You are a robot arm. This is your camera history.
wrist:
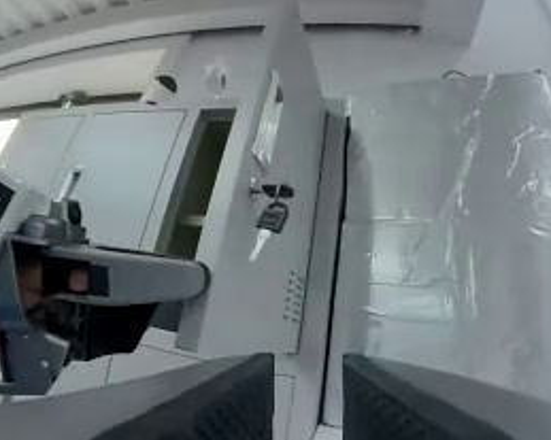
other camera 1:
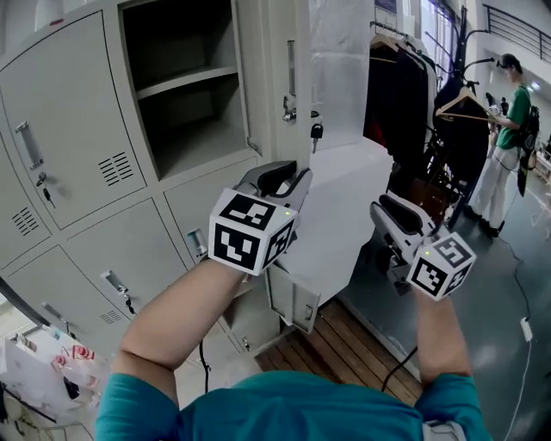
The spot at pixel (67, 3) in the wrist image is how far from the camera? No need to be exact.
I'd estimate 153 centimeters.

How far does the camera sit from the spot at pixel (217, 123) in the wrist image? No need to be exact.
Estimated at 65 centimeters.

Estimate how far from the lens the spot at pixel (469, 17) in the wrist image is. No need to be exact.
It's 102 centimeters away.

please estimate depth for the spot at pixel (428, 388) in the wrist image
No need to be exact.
The depth is 8 centimeters.

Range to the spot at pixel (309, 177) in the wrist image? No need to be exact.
Roughly 47 centimeters from the viewpoint.

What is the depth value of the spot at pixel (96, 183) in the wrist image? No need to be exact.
Maybe 62 centimeters.

